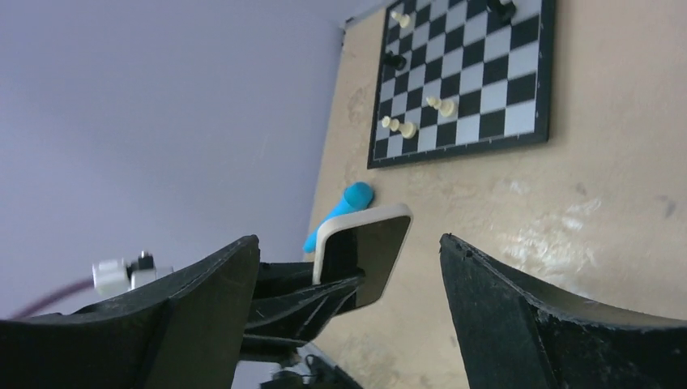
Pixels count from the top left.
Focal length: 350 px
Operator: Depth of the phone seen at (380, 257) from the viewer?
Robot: 28.9 centimeters.
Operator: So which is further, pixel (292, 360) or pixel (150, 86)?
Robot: Pixel (150, 86).
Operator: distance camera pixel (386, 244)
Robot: 27.9 centimeters.
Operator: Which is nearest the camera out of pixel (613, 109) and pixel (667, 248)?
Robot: Pixel (667, 248).
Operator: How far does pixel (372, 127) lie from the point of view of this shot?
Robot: 63.4 centimeters.
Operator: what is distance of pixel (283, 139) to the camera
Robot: 82.4 centimeters.
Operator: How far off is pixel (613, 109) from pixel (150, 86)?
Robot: 73.2 centimeters.
